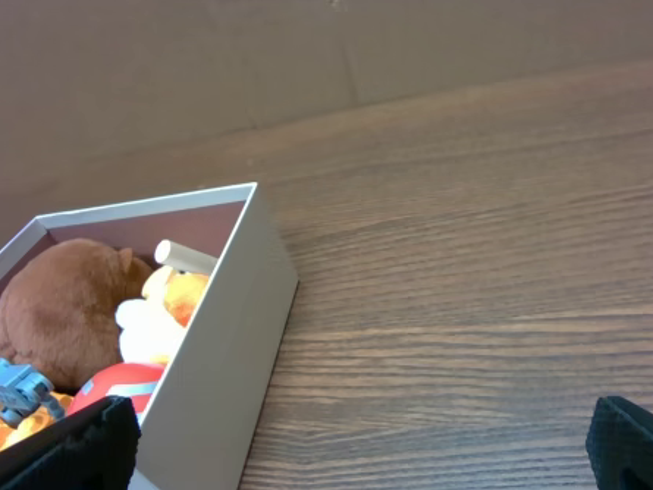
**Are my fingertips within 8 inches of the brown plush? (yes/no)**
no

